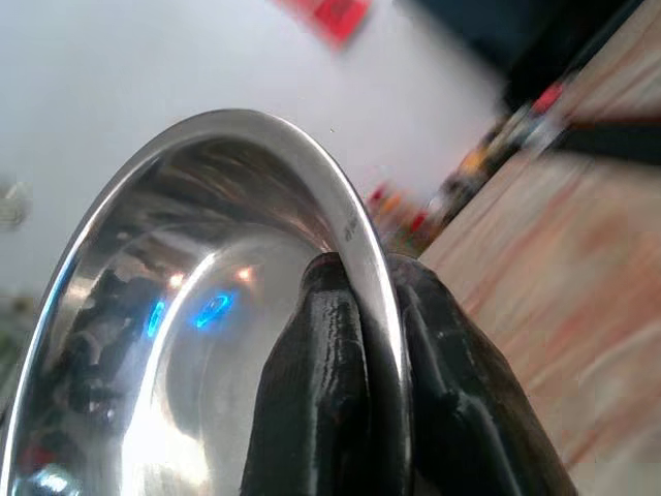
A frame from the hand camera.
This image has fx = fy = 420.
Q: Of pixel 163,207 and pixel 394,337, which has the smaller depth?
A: Pixel 394,337 is closer to the camera.
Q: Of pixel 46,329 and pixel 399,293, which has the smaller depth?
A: Pixel 399,293 is closer to the camera.
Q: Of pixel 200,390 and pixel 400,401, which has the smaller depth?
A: Pixel 400,401 is closer to the camera.
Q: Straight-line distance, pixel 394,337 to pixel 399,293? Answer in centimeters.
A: They're about 0.9 cm apart.
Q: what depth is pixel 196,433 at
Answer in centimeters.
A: 15.6 cm, roughly.
